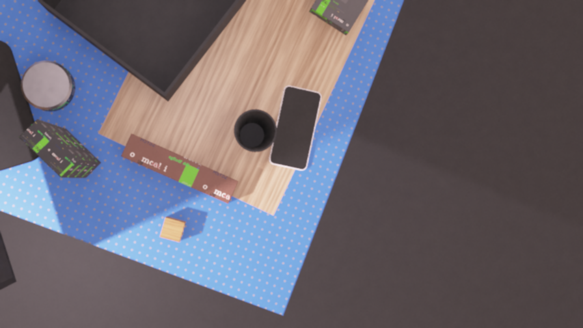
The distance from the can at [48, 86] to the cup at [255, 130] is 0.36 m.
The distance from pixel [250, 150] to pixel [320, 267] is 1.02 m.
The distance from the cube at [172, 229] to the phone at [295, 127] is 0.28 m.
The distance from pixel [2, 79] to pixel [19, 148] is 0.12 m.
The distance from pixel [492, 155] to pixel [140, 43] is 1.31 m.
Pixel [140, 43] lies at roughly 1.20 m from the camera.
